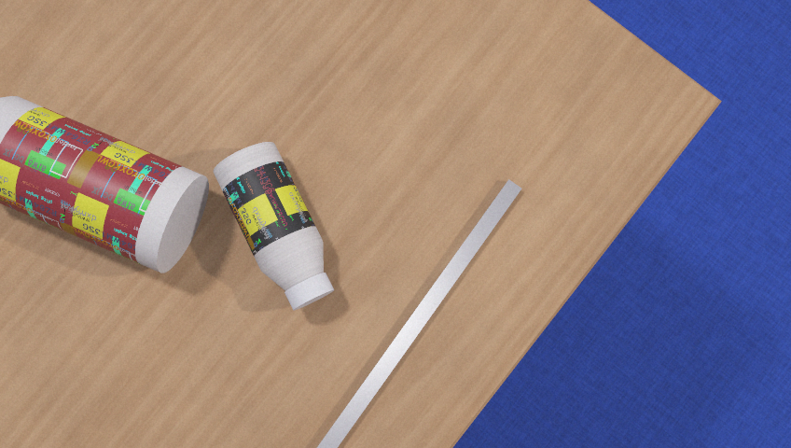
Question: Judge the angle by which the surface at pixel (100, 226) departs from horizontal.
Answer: 40 degrees

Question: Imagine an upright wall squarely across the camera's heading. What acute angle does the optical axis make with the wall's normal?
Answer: 83 degrees

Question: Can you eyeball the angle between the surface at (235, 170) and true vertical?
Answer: 71 degrees

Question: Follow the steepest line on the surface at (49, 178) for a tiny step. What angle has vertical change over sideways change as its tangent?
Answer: 13 degrees

